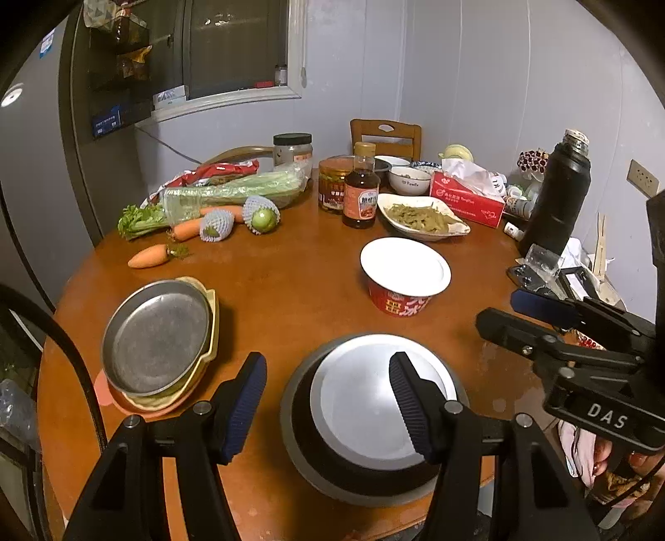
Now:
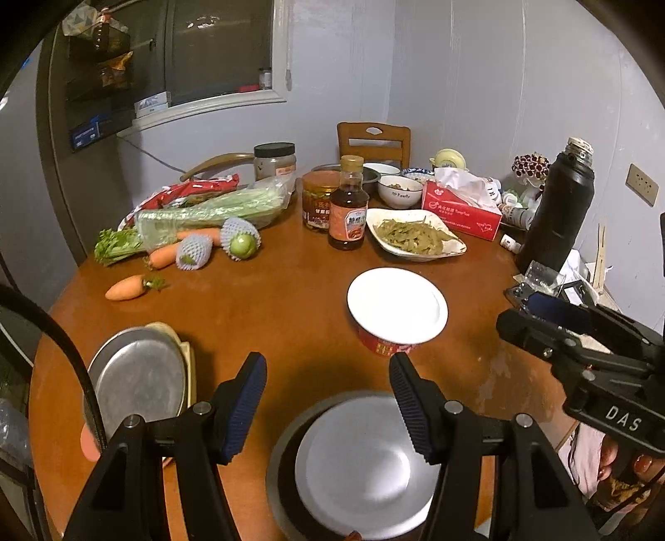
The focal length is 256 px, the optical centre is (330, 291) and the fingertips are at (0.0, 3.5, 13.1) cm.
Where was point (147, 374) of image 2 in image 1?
[169, 323]
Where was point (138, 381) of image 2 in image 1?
[159, 330]
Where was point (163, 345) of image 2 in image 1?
[188, 297]
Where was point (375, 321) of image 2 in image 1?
[385, 277]
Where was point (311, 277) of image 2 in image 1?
[326, 250]
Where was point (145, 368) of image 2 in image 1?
[167, 319]
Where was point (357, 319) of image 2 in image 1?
[369, 275]
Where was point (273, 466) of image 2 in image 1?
[286, 400]
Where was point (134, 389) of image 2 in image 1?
[155, 337]
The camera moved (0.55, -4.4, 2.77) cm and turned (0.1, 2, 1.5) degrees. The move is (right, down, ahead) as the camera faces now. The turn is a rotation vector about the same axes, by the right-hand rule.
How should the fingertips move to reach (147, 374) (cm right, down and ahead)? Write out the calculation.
Match in image 1: (169, 323)
Lens distortion: too large to triangulate
Estimated depth ~ 20.0 cm
Right of the camera ~ -18.5 cm
Down from the camera ~ 8.4 cm
From the fingertips = (right, down, depth) - fingertips = (-18.5, 8.4, 20.0) - (0.0, 3.5, 13.1) = (-18.5, 4.9, 6.9) cm
Between the fingers? no
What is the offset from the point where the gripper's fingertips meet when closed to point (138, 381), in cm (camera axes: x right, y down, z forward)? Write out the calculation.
Match in image 1: (159, 330)
Lens distortion: too large to triangulate
Estimated depth ~ 19.4 cm
Right of the camera ~ -19.5 cm
Down from the camera ~ 9.2 cm
From the fingertips = (right, down, depth) - fingertips = (-19.5, 9.2, 19.4) - (0.0, 3.5, 13.1) = (-19.5, 5.7, 6.3) cm
Between the fingers? no
